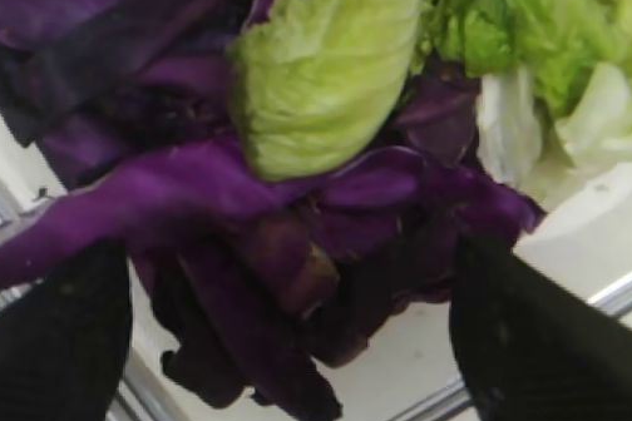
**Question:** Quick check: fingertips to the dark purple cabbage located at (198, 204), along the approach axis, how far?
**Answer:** Close to 9 millimetres.

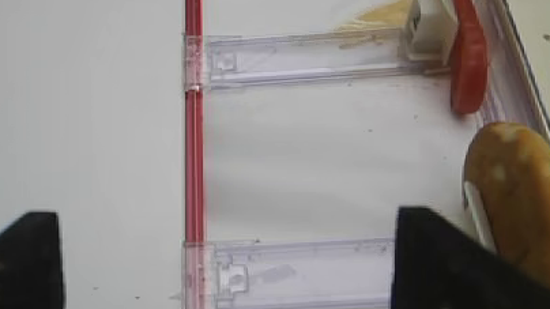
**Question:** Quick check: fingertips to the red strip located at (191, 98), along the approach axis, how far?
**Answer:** Close to 268 millimetres.

